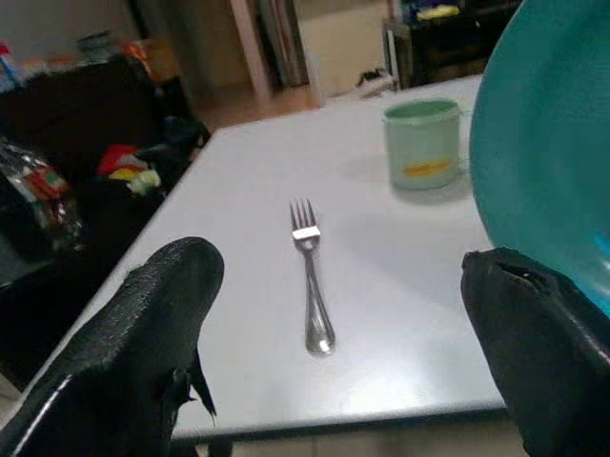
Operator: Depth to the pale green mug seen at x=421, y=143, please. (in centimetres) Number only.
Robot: 39.3
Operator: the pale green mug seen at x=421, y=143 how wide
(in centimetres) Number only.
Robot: 7.5
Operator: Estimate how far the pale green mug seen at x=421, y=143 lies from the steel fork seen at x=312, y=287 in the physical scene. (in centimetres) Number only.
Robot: 18.9
